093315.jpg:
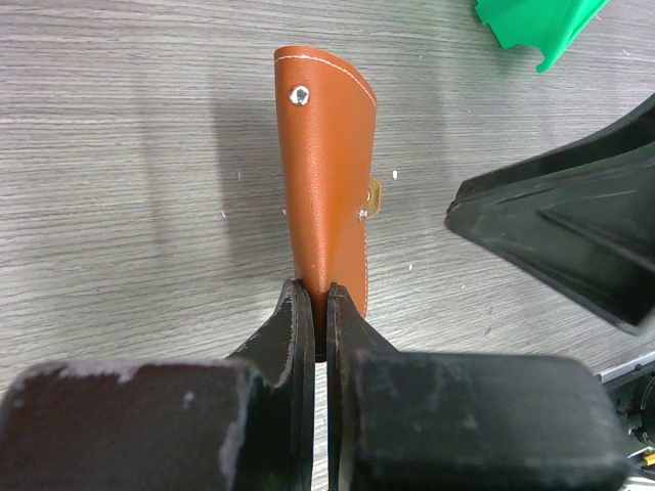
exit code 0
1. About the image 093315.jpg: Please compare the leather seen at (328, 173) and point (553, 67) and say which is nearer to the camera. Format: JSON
{"value": "leather seen at (328, 173)"}
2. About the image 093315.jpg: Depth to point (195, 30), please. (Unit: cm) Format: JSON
{"value_cm": 20.8}
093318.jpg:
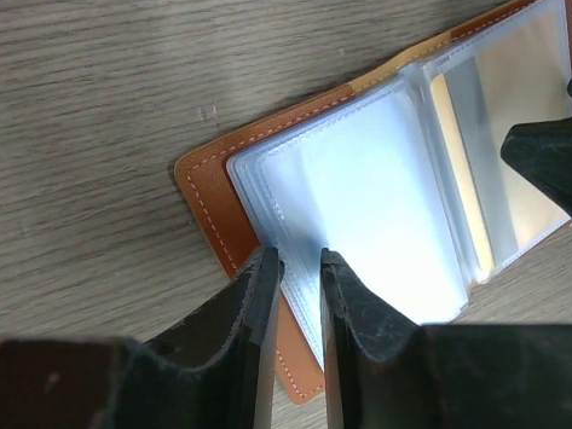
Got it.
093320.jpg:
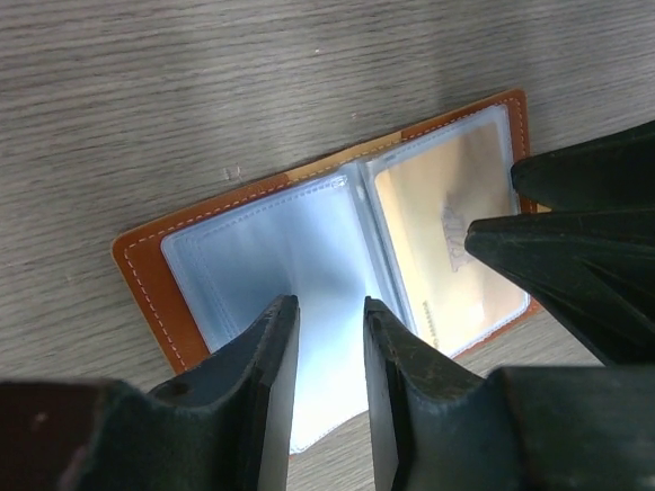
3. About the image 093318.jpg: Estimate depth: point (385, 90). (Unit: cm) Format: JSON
{"value_cm": 14.5}
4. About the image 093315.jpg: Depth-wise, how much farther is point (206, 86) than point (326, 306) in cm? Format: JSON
{"value_cm": 8.1}
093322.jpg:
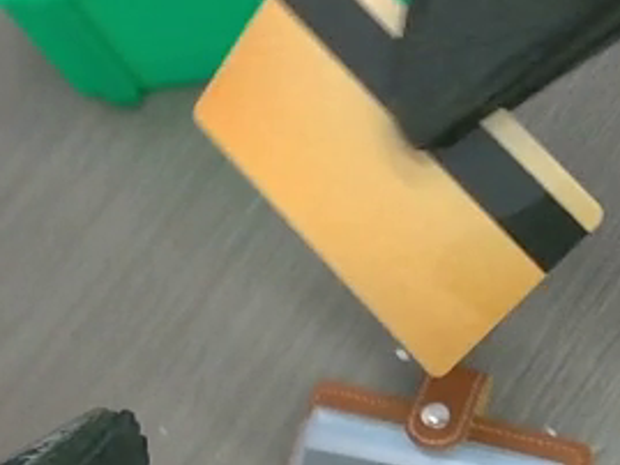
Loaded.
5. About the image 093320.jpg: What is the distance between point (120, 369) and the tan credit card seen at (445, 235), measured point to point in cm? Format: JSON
{"value_cm": 12.4}
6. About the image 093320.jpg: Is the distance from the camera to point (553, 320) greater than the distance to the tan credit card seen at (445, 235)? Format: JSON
{"value": true}
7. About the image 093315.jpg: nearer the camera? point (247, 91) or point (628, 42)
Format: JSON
{"value": "point (247, 91)"}
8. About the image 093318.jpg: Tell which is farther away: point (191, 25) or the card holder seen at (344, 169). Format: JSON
{"value": "card holder seen at (344, 169)"}
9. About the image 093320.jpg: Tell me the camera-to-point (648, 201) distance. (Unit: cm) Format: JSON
{"value_cm": 14.6}
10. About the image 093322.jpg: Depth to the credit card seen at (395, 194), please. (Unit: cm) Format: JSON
{"value_cm": 19.2}
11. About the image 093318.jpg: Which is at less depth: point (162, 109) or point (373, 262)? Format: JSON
{"value": "point (162, 109)"}
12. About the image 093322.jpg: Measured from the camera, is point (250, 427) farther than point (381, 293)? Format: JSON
{"value": true}
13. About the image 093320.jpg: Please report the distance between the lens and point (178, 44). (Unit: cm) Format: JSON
{"value_cm": 12.4}
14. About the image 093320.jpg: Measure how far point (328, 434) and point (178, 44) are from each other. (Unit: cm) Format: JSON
{"value_cm": 15.2}
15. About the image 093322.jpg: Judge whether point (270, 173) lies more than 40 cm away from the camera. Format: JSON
{"value": false}
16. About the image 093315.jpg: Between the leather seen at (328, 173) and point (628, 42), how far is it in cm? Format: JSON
{"value_cm": 40.5}
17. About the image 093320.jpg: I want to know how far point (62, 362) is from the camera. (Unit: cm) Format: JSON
{"value_cm": 13.5}
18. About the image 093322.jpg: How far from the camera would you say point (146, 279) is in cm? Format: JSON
{"value_cm": 37.9}
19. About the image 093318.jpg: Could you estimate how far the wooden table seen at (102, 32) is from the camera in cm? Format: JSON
{"value_cm": 11.7}
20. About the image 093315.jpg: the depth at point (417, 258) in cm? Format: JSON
{"value_cm": 27.1}
